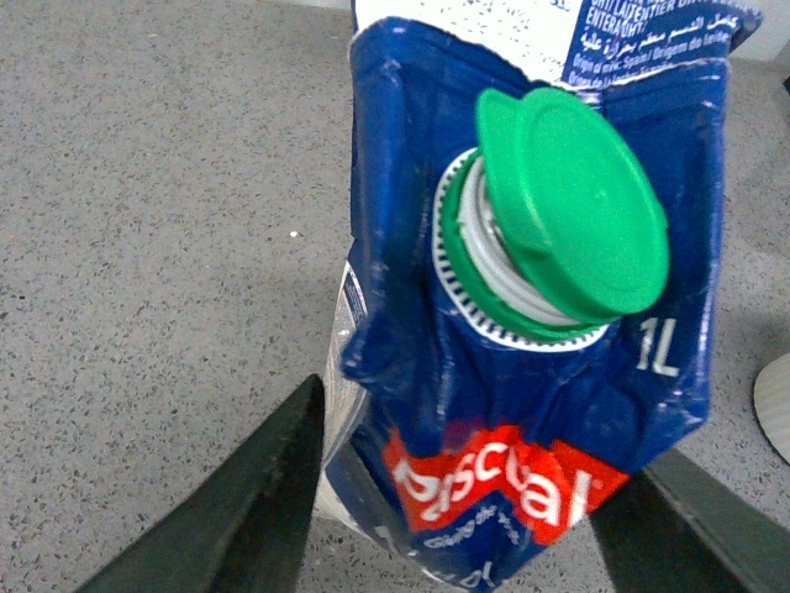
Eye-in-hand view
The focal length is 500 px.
Laterally, the green cap seen at <569, 215> lies away from the gripper tips by 0.5 inches to the right.
In the wrist camera frame, the gripper points at the green cap seen at <569, 215> by going up.
